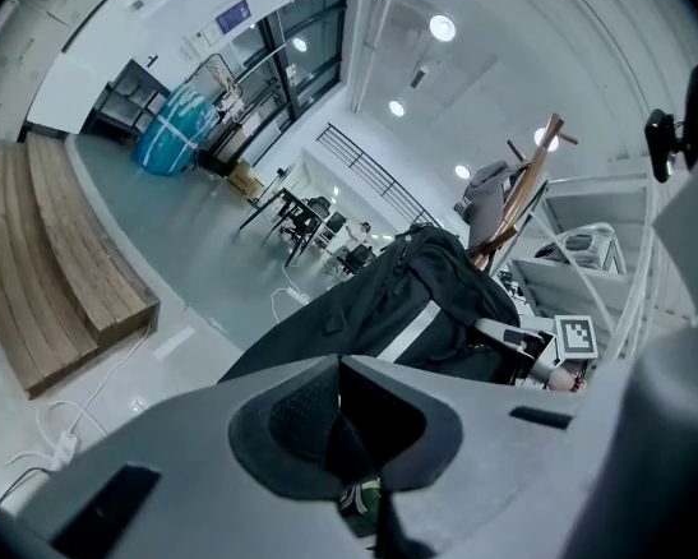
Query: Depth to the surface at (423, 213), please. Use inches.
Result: roughly 235.0 inches
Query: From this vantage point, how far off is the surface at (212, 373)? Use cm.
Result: roughly 75.4 centimeters
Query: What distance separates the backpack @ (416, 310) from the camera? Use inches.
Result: roughly 12.2 inches
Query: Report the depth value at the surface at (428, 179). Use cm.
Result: roughly 566.4 centimeters
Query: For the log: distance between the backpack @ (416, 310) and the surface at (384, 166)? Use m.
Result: roughly 6.417 meters
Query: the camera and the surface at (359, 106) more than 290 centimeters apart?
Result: yes
